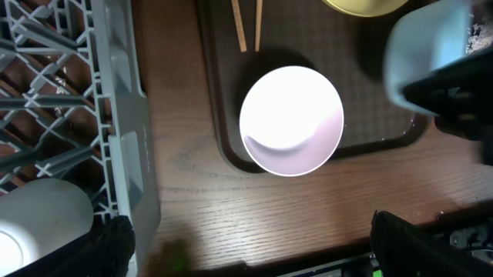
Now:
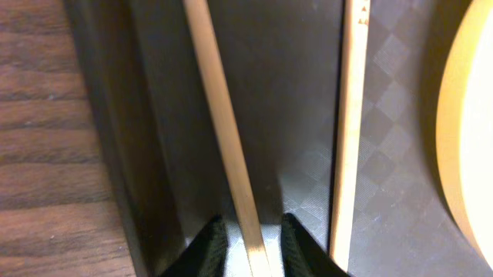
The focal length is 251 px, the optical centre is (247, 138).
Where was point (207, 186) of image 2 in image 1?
out of view
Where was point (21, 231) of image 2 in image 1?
out of view
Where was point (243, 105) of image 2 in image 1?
out of view
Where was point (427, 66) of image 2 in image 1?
out of view
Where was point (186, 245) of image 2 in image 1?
on the gripper
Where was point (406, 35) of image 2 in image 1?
out of view
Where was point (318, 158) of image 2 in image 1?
out of view
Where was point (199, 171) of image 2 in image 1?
out of view
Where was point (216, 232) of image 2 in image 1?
on the gripper
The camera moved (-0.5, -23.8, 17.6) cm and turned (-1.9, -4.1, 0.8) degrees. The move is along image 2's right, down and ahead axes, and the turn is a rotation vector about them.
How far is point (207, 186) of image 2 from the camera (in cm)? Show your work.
Match in image 1: out of view, so can't triangulate
Depth: about 9.4 cm
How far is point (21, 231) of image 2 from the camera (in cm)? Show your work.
Match in image 1: out of view, so can't triangulate
Depth: about 8.9 cm
